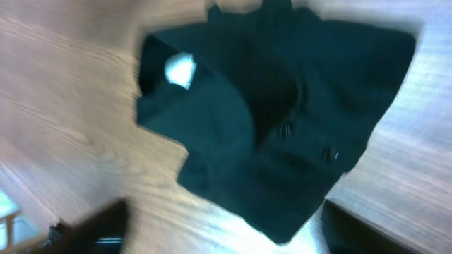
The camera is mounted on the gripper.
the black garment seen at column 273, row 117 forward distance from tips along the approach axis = 0.141 m
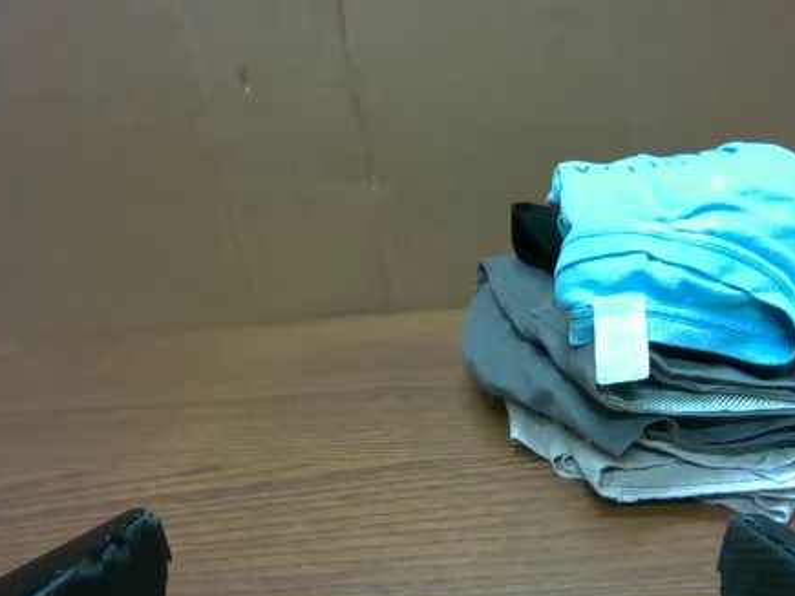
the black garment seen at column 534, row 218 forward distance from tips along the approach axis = 0.376 m
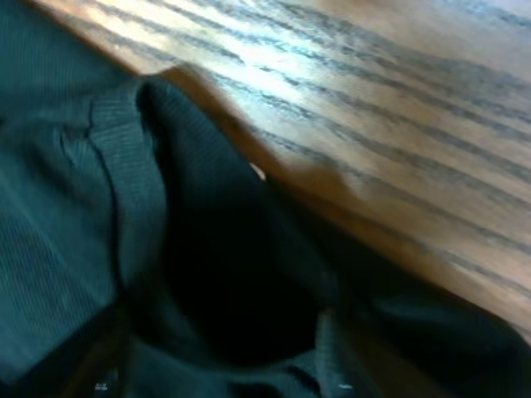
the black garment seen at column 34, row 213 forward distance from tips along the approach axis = 0.033 m
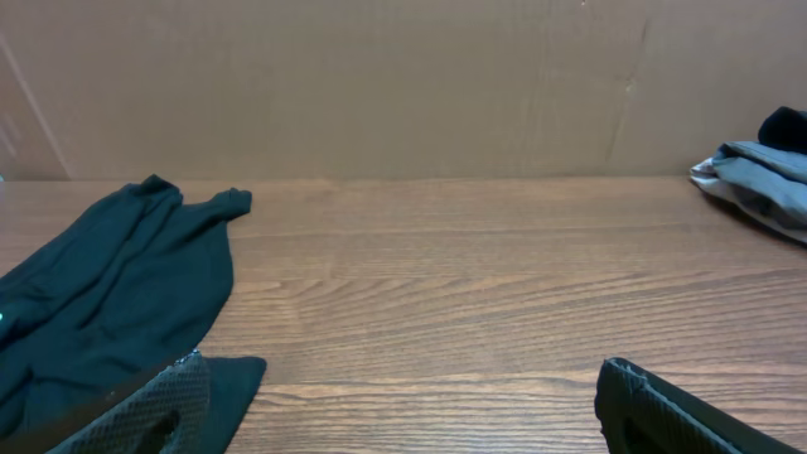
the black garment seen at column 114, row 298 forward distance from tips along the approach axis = 0.222 m
